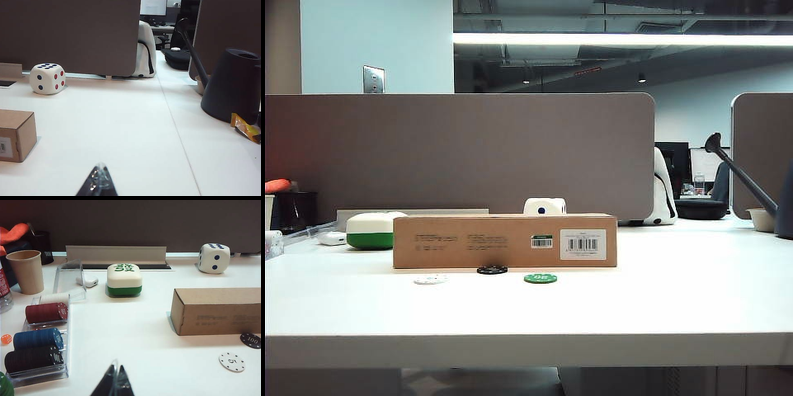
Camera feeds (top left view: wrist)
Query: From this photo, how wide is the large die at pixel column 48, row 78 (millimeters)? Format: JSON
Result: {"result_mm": 109}
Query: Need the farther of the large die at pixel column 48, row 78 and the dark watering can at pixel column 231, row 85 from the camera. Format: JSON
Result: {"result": "large die"}
